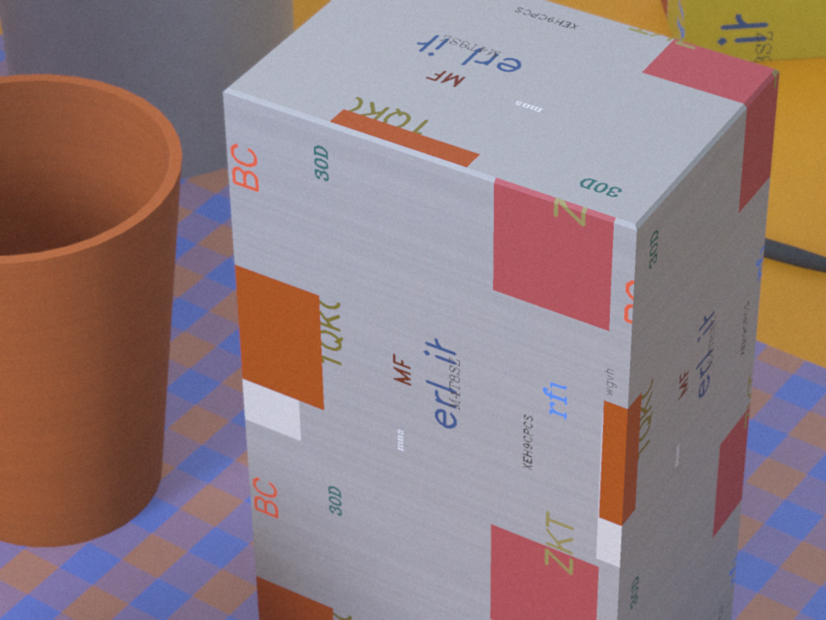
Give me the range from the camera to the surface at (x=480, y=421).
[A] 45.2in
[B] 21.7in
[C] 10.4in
B

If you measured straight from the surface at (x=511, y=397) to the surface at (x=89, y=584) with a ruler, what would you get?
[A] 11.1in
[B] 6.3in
B

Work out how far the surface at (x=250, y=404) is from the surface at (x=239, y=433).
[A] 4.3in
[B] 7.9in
A

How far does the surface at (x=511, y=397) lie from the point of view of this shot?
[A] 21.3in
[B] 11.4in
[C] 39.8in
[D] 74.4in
A

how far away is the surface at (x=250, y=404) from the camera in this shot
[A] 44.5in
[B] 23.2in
B

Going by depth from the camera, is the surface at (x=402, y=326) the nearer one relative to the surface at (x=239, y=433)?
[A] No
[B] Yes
B

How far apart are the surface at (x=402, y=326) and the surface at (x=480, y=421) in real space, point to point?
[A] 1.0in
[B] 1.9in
A

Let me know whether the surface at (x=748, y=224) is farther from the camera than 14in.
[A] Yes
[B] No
A

